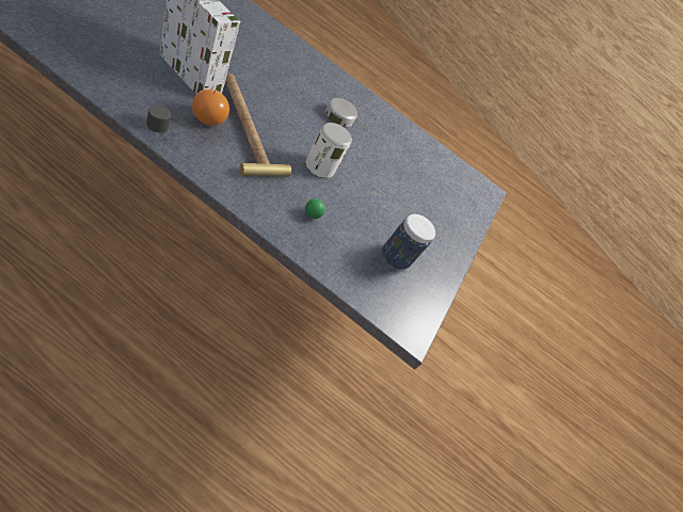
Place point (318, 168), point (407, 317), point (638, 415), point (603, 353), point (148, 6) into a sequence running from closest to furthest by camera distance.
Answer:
point (407, 317)
point (318, 168)
point (148, 6)
point (638, 415)
point (603, 353)

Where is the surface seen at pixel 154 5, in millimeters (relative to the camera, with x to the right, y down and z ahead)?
(-499, -667, 1211)

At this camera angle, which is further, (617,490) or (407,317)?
(617,490)

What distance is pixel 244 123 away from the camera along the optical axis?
104.4cm

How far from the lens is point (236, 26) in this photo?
3.159 ft

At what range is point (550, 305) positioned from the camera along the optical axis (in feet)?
7.574

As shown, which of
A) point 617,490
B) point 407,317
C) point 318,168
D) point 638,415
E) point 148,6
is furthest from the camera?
point 638,415

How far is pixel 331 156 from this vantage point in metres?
1.017

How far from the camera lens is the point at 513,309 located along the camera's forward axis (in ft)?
7.121

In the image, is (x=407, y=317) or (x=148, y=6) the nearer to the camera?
(x=407, y=317)

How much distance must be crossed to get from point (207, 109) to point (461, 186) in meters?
0.725

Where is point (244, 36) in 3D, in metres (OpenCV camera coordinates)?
(-0.278, -0.630, 1.306)

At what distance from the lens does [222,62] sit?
39.94 inches

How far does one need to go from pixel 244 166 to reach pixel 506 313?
5.251 ft

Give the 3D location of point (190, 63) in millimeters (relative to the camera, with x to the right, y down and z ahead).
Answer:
(-343, -438, 1033)

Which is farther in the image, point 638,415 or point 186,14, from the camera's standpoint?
point 638,415

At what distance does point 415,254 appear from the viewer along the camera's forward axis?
3.125ft

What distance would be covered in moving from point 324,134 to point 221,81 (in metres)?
0.290

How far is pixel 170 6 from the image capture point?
1.002 m

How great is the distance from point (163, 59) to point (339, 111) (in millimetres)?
448

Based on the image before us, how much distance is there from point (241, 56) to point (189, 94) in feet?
0.868

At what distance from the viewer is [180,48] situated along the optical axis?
1034mm

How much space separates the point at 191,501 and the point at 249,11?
1417 millimetres
